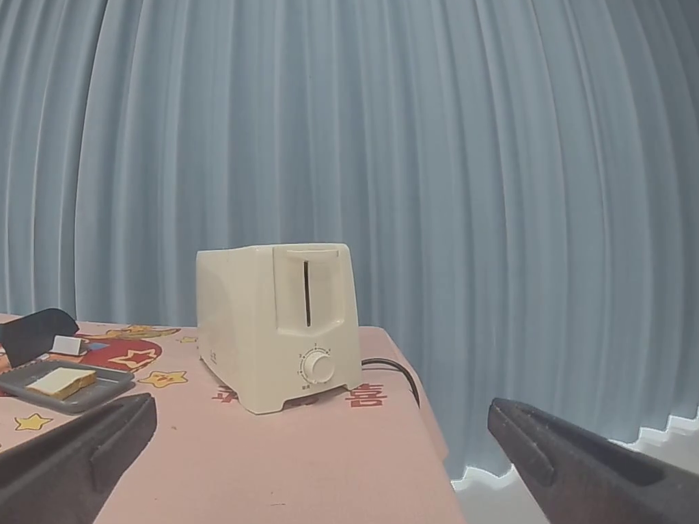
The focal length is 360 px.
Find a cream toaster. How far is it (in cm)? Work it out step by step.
Location: (277, 310)
Edge pixels: (271, 245), (283, 405)
Size in the image = sqrt((283 - 271)^2 + (405 - 245)^2) = 160 px
Physical size ≈ 15.4 cm
Distance = focal length * physical size / size in the image = 360 * 15.4 / 160 = 34.6 cm
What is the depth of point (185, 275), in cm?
121.3
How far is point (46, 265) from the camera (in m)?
1.245
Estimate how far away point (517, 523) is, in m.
0.812
